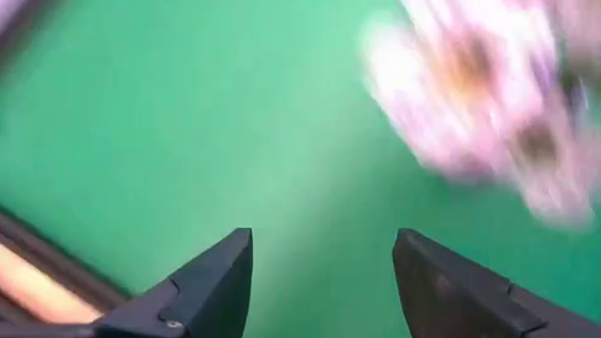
**Is the separation between the point at (301, 318) and the camera under 0.2 metres? (Y/N)**
N

**Tell me the distance from the viewpoint to the point at (226, 121). (in m) Digits only.**
0.328

**How far into the scene is the point at (351, 74), counting from the camera, in m? Digits only.**
0.343

